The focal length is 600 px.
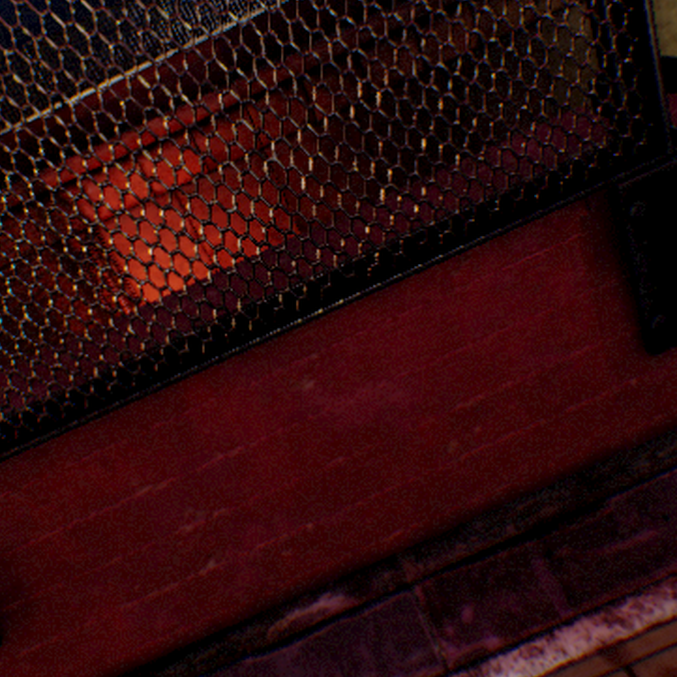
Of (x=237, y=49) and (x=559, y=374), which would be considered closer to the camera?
(x=237, y=49)

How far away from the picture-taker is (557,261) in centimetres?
174

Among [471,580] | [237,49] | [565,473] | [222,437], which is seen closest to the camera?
[237,49]

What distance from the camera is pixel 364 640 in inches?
77.7

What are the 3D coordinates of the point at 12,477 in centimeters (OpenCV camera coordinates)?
(-91, 38, 165)

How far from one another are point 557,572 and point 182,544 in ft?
3.61

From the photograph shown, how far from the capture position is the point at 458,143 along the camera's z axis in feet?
41.6

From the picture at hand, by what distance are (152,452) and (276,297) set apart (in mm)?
660

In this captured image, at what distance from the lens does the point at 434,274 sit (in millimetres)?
1660

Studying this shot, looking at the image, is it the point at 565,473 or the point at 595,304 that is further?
the point at 565,473

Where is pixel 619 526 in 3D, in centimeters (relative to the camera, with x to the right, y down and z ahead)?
(80, 52, 200)

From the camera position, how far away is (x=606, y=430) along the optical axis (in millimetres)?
2107

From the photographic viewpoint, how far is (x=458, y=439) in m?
1.98

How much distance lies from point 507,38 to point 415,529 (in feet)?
40.0

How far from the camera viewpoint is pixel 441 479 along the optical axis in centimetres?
204

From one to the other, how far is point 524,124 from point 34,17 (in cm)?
3678

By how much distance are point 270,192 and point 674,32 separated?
29.8 feet

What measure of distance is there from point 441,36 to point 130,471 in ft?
39.0

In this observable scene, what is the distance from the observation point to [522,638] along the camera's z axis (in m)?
1.88

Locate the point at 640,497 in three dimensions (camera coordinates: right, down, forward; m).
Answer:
(0.88, 0.45, 2.04)

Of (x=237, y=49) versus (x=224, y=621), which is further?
(x=224, y=621)

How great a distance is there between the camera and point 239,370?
1657 mm

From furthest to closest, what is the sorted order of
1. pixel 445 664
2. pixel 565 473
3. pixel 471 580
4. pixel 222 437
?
pixel 565 473
pixel 471 580
pixel 445 664
pixel 222 437
